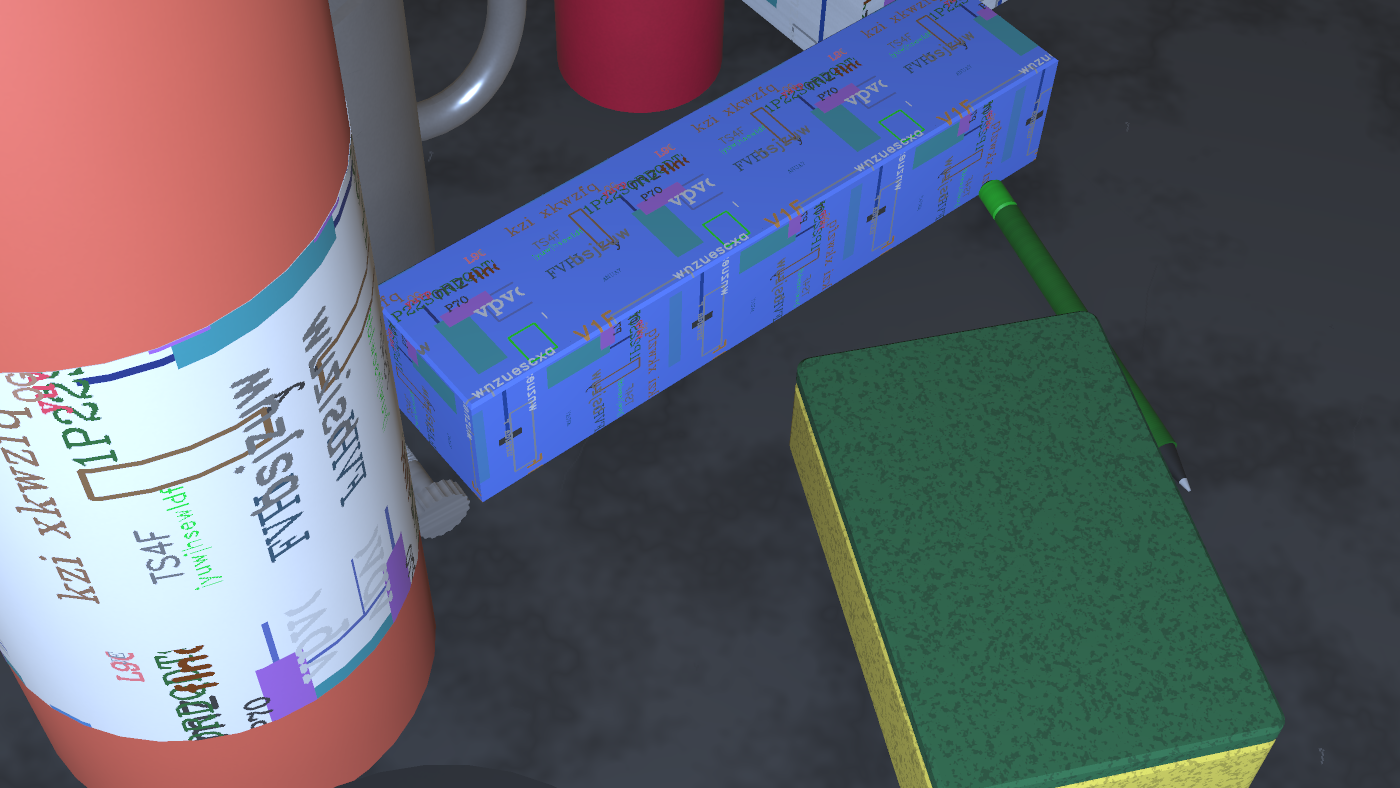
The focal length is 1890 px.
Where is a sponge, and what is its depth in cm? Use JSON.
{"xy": [1024, 567], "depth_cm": 40.2}
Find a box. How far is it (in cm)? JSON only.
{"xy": [706, 233], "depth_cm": 45.0}
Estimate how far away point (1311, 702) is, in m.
0.42
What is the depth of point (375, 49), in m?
0.41
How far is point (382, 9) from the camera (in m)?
0.41
